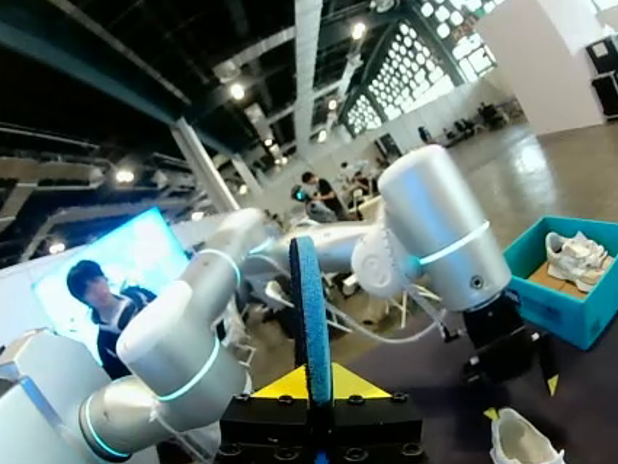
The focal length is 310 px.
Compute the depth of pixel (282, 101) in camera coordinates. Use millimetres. 7872 millimetres.
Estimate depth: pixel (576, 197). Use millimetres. 2237 millimetres.
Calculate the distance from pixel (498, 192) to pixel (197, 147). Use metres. 5.978 metres.
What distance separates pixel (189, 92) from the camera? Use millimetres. 5845 millimetres.
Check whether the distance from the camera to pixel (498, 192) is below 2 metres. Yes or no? No.
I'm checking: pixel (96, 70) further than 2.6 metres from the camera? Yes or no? Yes.
